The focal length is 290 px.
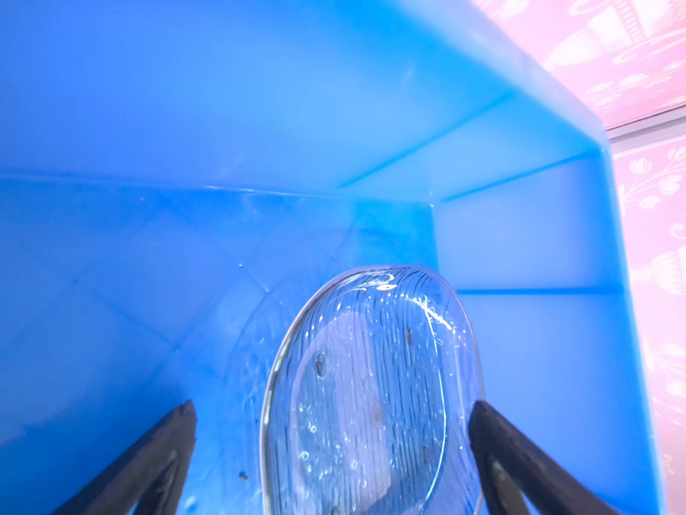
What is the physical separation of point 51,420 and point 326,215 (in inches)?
4.76

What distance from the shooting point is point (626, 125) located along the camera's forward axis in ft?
1.491

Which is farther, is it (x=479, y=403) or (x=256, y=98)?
(x=479, y=403)

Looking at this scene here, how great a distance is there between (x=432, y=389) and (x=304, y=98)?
17.3 cm

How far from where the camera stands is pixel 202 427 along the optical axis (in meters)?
0.105

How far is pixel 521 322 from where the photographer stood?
0.171 metres

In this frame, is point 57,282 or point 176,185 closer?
point 57,282

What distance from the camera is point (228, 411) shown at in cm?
11.1

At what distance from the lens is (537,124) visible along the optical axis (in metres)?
0.105

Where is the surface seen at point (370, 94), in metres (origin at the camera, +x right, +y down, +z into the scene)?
(0.007, -0.038, 0.072)

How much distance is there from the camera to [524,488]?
0.234 ft

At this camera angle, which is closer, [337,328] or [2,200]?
[2,200]

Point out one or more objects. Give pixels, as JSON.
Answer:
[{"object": "ridged clear plate", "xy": [368, 379]}]

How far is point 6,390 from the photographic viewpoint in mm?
76

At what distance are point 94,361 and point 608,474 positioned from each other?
0.741 ft

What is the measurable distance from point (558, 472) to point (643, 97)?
49.9 centimetres

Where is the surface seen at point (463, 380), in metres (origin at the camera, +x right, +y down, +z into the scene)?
(0.075, 0.072, 0.185)

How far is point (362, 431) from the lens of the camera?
5.77 inches
